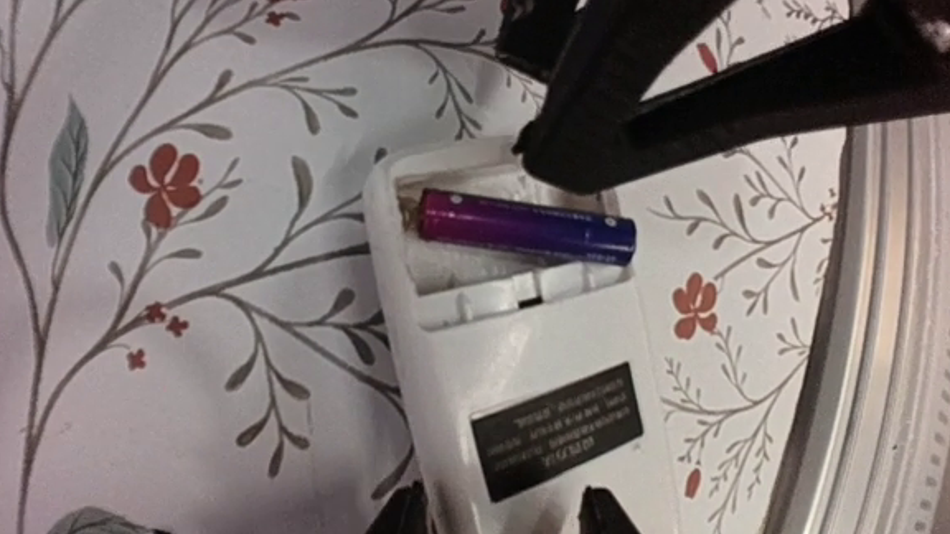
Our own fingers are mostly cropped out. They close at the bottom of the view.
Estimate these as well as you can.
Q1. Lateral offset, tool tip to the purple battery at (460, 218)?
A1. Left 0.008 m

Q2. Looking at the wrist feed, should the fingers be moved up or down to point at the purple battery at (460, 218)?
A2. Up

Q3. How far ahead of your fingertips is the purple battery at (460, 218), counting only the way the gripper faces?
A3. Roughly 0.033 m

